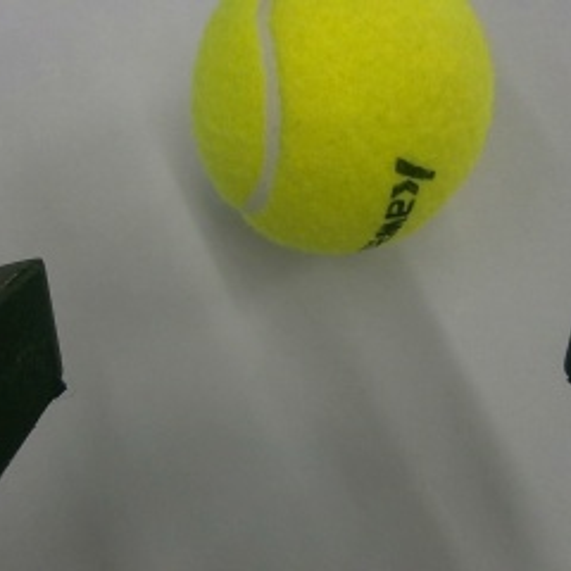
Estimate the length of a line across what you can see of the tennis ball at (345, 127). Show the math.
Actual size ≈ 6.2 cm
Edge pixels: (193, 127), (488, 127)
Apparent size = 488 − 193 = 295 px
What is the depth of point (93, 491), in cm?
14.2
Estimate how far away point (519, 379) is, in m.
0.143
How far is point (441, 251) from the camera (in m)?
0.149
